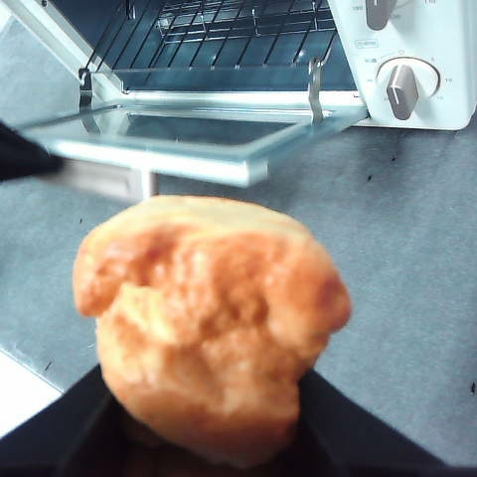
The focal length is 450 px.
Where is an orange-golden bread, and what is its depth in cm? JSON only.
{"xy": [211, 318], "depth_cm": 7.3}
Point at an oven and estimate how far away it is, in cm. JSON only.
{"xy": [439, 41], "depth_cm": 24.5}
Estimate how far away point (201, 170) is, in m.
0.27
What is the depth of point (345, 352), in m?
0.30
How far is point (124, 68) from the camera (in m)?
0.49
